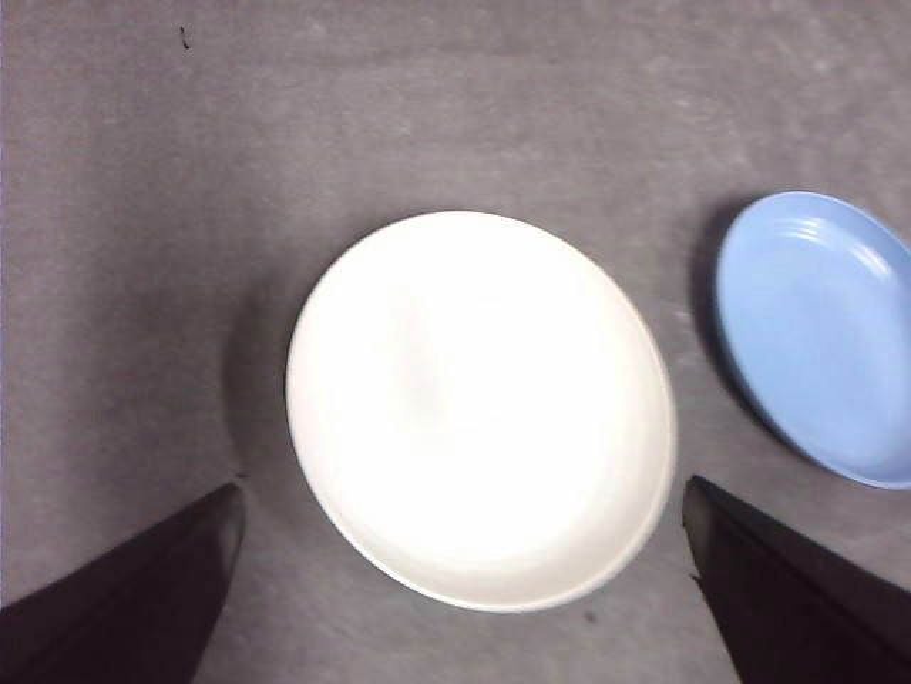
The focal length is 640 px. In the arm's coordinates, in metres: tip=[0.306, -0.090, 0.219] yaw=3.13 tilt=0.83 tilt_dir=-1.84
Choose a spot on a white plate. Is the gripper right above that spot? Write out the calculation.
White plate: pixel (481, 405)
Spot straight below the gripper: (351, 585)
Offset right in the picture: about 0.061 m
Offset up in the picture: about 0.091 m
Picture right, in the arm's axes = (cos(yaw), sin(yaw)) = (cos(3.13), sin(3.13)) = (-1.000, 0.012)
Picture up, in the arm's axes = (-sin(yaw), cos(yaw)) = (-0.012, -1.000)
Move = offset right * picture right + offset up * picture up = 0.061 * (-1.000, 0.012) + 0.091 * (-0.012, -1.000) = (-0.062, -0.090) m
New position = tip + move = (0.306, -0.090) + (-0.062, -0.090) = (0.244, -0.180) m
Distance to move = sqrt((-0.062)^2 + (-0.090)^2) = 0.109 m
Lined up (within 0.02 m)? 0.109 >= 0.02, so no
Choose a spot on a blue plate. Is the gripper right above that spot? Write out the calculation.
Blue plate: pixel (814, 274)
Spot straight below the gripper: (351, 585)
Offset right in the picture: about 0.304 m
Offset up in the picture: about 0.209 m
Picture right, in the arm's axes = (cos(yaw), sin(yaw)) = (cos(3.13), sin(3.13)) = (-1.000, 0.012)
Picture up, in the arm's axes = (-sin(yaw), cos(yaw)) = (-0.012, -1.000)
Move = offset right * picture right + offset up * picture up = 0.304 * (-1.000, 0.012) + 0.209 * (-0.012, -1.000) = (-0.307, -0.205) m
New position = tip + move = (0.306, -0.090) + (-0.307, -0.205) = (-0.001, -0.295) m
Distance to move = sqrt((-0.307)^2 + (-0.205)^2) = 0.369 m
Lined up (within 0.02 m)? 0.369 >= 0.02, so no
